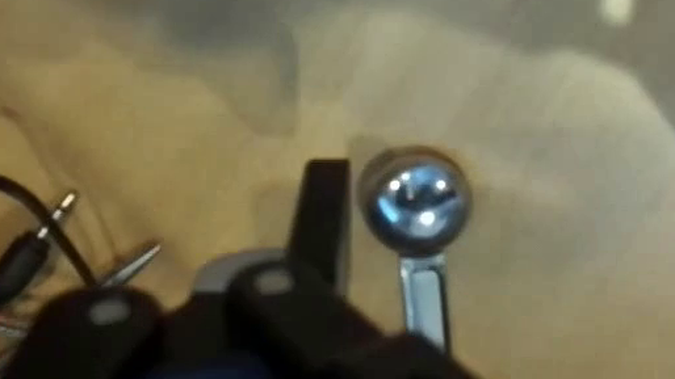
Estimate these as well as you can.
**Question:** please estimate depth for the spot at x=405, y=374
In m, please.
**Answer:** 0.095 metres from the camera.

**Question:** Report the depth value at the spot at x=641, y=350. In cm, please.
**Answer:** The depth is 22.0 centimetres.

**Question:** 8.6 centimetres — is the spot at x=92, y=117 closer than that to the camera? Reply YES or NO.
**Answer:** NO.

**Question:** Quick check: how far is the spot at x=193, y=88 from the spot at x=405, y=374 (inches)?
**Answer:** ~4.5 inches

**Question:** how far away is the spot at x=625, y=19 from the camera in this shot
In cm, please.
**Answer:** Looks like 18.2 centimetres.

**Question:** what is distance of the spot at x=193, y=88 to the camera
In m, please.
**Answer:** About 0.196 metres from the camera.

